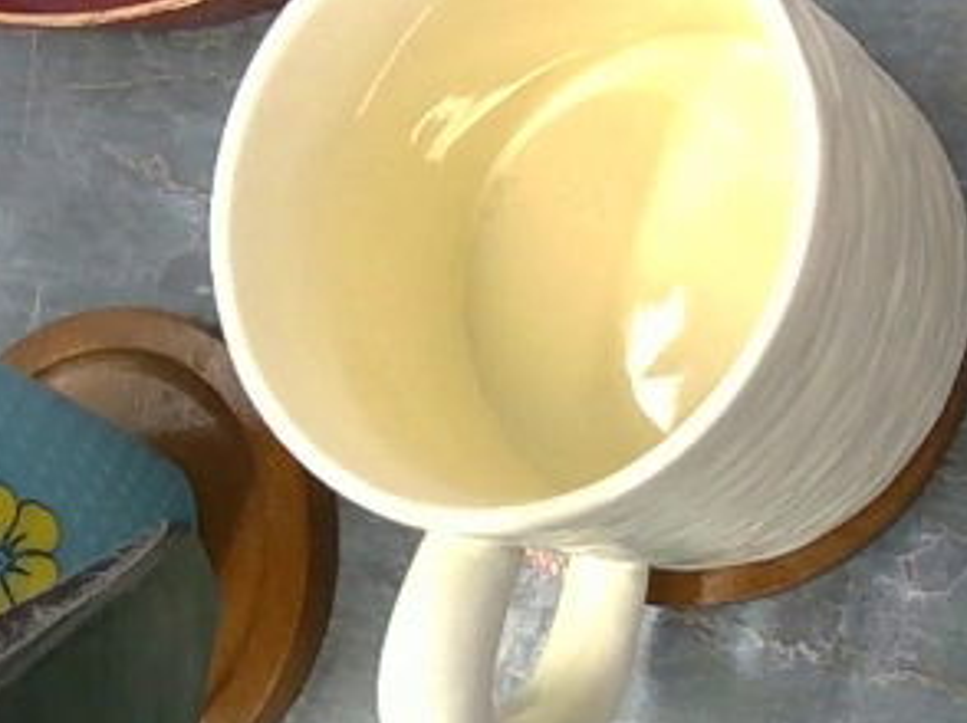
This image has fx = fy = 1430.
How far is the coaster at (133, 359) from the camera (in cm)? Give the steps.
Actual size ≈ 9.7 cm
Opposite edges: (116, 309), (287, 708)
Size in pixels = √((287 - 116)² + (708 - 309)²) = 434 px
Distance = focal length × actual size / size in pixels = 1430 × 9.7 / 434 = 32.0 cm
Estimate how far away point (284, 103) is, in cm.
20.7
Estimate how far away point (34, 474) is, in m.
0.242
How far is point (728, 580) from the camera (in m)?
0.258
